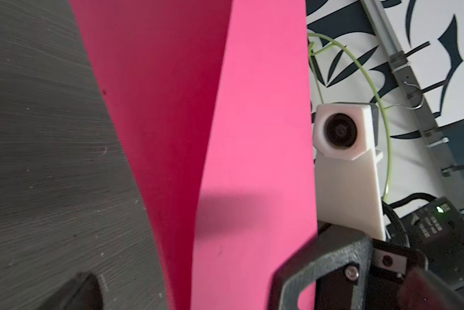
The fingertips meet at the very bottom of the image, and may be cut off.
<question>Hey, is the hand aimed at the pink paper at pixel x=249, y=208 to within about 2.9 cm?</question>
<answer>yep</answer>
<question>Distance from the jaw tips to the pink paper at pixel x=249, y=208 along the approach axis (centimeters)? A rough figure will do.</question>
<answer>2</answer>
